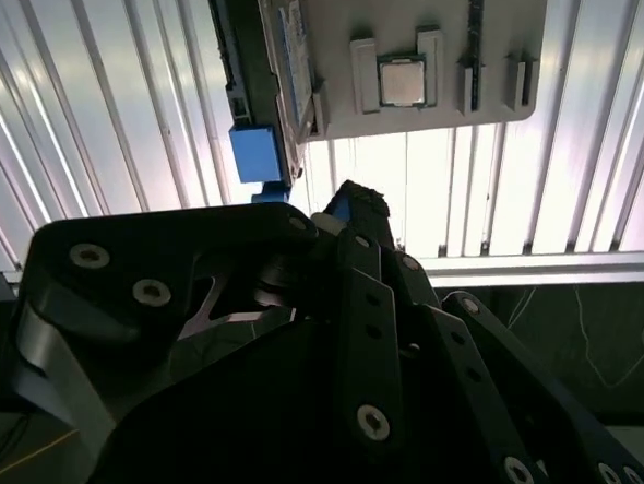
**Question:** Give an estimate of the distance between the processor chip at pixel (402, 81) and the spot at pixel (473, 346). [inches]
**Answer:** 10.3 inches

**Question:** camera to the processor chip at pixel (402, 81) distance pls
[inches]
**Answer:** 12.4 inches

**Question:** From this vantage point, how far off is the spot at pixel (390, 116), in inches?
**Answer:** 13.3 inches

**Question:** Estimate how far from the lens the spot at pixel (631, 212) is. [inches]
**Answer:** 14.8 inches

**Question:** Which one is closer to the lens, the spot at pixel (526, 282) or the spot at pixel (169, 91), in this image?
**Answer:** the spot at pixel (169, 91)

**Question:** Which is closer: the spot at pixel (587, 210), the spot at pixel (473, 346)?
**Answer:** the spot at pixel (473, 346)

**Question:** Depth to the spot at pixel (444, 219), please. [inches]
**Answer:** 15.6 inches

